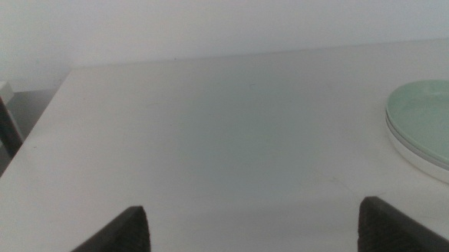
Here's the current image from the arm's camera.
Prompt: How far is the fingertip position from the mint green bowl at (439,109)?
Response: roughly 422 millimetres

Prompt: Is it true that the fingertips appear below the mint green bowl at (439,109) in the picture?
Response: yes

